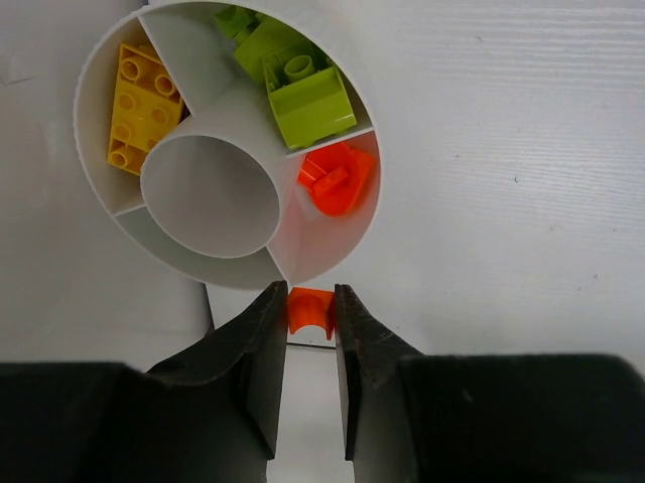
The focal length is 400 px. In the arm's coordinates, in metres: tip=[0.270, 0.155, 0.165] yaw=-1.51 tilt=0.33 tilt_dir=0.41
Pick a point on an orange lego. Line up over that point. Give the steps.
Orange lego: at (148, 105)
Going straight down, the gripper lands at: (309, 290)
Offset right in the image ≈ -0.085 m
Offset up in the image ≈ 0.050 m
Image right, in the arm's axes = (cos(yaw), sin(yaw)) = (cos(-1.51), sin(-1.51)) = (0.061, -0.998)
Image up, in the arm's axes = (-sin(yaw), cos(yaw)) = (0.998, 0.061)
Move = offset right × image right + offset up × image up = -0.085 × (0.061, -0.998) + 0.050 × (0.998, 0.061) = (0.045, 0.088) m
Goal = tip + move = (0.270, 0.155) + (0.045, 0.088) = (0.315, 0.243) m
Length of the move = √(0.045² + 0.088²) = 0.099 m
Lined up already (within 0.02 m)? 0.099 ≥ 0.02, so no
